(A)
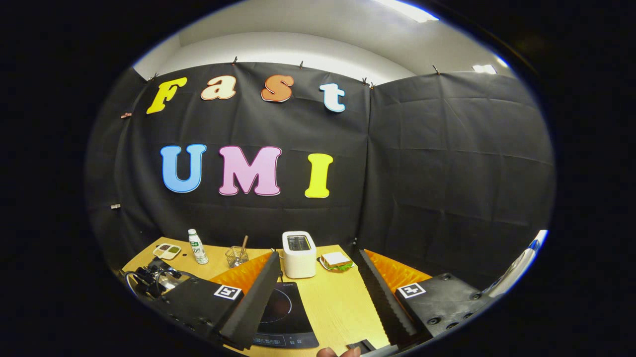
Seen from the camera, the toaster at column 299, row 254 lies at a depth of 53.0cm.
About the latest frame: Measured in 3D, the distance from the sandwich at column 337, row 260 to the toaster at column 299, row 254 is 21.0cm.
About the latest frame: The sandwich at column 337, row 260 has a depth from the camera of 63.3cm.
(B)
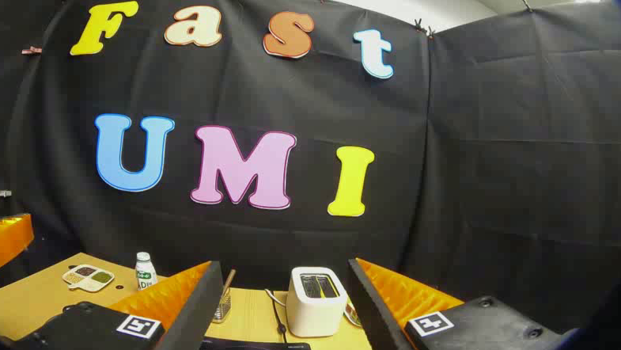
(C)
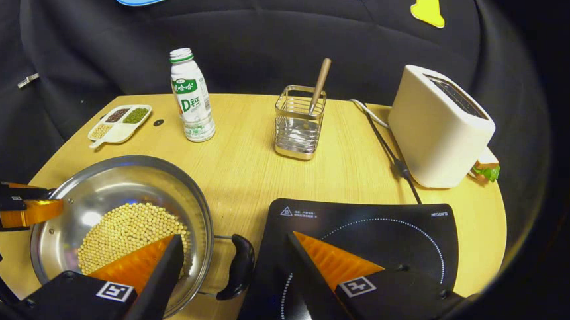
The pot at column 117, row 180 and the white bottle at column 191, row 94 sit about 20.4cm from each other.
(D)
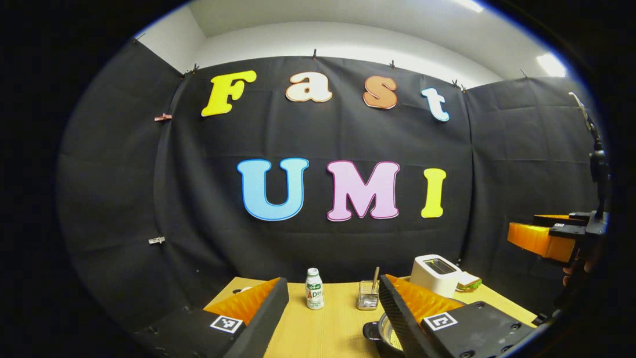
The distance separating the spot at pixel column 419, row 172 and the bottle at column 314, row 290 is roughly 80.3cm.
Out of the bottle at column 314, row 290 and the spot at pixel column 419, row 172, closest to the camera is the bottle at column 314, row 290.
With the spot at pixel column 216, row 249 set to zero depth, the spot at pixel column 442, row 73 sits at 19.1cm.
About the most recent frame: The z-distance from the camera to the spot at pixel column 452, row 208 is 86.0cm.
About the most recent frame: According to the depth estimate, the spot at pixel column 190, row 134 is 82.0cm from the camera.
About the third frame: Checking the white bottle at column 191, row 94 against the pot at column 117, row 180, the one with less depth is the pot.
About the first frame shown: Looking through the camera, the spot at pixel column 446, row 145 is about 71.4cm away.
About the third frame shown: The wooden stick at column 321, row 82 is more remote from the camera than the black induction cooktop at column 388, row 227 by 13.8cm.
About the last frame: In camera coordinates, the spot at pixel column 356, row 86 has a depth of 89.8cm.
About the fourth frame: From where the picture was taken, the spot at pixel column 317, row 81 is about 89.3cm away.
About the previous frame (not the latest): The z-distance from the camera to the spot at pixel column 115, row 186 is 22.9cm.
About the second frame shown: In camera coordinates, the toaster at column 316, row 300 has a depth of 54.5cm.
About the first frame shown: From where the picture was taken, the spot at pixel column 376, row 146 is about 117.0cm away.
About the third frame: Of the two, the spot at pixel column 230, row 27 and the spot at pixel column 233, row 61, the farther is the spot at pixel column 233, row 61.
